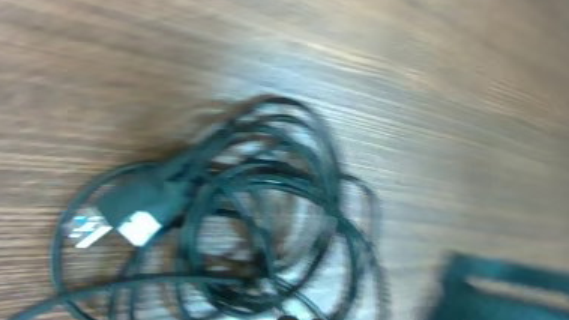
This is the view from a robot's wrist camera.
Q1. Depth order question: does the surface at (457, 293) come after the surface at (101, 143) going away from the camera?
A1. No

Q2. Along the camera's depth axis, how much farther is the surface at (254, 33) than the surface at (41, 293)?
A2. Approximately 0.041 metres

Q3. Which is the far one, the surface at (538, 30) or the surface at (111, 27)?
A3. The surface at (538, 30)

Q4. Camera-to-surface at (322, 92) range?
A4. Approximately 0.267 metres

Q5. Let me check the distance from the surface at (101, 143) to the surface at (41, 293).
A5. Approximately 0.063 metres

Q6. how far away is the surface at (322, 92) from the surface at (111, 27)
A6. Approximately 0.115 metres

